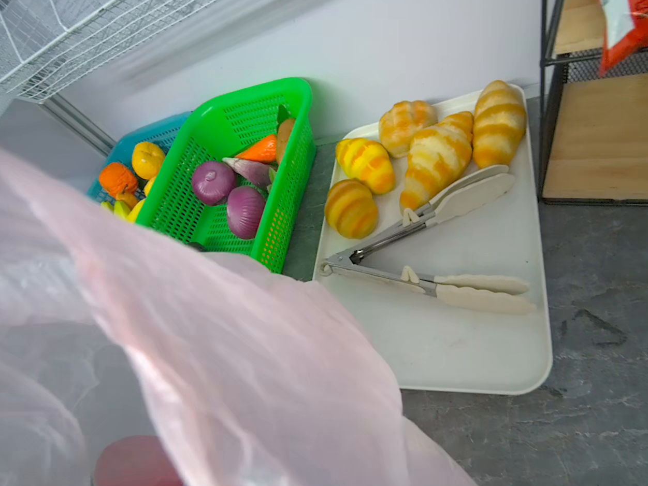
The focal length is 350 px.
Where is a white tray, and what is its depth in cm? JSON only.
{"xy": [448, 348], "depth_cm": 35.9}
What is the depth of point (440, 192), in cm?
40.8
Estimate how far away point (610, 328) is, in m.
0.307
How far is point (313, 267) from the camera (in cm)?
49.3
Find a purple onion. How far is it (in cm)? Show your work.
Position in the image: (244, 210)
Edge pixels: (238, 236), (250, 187)
Size in pixels = √((250 − 238)² + (236 − 187)²) = 50 px
Real size ≈ 7.1 cm
Distance = focal length × real size ÷ size in pixels = 350 × 7.1 ÷ 50 = 49.7 cm
